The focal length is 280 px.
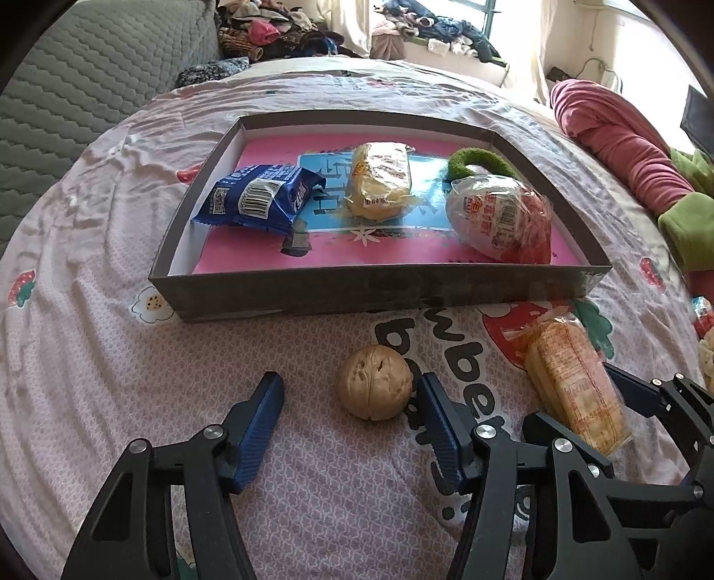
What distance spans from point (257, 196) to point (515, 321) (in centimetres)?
17.2

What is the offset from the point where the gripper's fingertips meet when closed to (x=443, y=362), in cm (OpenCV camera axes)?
(4.6, -0.6, 0.1)

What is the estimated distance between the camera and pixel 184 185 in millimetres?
203

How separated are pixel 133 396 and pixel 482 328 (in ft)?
0.629

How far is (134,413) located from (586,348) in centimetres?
23.2

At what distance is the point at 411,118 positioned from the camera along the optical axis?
0.834 feet

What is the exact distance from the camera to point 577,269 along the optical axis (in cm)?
13.3

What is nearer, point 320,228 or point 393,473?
point 393,473

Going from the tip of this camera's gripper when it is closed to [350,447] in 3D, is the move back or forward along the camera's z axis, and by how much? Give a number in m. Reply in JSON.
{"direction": "back", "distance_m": 0.026}

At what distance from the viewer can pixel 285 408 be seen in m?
0.113

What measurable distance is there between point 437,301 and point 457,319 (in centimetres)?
1.6

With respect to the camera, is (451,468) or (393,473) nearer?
(451,468)

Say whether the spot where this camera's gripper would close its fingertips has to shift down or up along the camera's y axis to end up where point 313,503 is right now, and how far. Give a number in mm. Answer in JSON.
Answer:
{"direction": "down", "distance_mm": 44}

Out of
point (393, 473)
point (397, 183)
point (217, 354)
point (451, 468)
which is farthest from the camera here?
point (397, 183)

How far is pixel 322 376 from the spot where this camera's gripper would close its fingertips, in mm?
15

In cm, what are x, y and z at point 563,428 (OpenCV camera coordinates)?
(8.7, 5.1, 8.1)

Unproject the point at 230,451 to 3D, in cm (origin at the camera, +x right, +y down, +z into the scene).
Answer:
(-3.5, 4.2, 6.6)

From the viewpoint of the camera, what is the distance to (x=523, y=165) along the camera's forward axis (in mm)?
230

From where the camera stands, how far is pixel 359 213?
162 mm

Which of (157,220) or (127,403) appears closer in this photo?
(127,403)

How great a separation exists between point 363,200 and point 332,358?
0.305 ft

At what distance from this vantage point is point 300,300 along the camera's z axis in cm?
13.1

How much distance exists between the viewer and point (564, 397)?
0.309ft

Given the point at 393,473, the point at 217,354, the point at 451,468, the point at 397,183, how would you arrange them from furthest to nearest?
the point at 397,183, the point at 217,354, the point at 393,473, the point at 451,468

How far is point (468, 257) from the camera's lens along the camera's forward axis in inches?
6.55

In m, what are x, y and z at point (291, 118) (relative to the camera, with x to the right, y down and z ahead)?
(-0.067, -0.201, 0.242)

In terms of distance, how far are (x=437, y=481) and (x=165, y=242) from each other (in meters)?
0.176
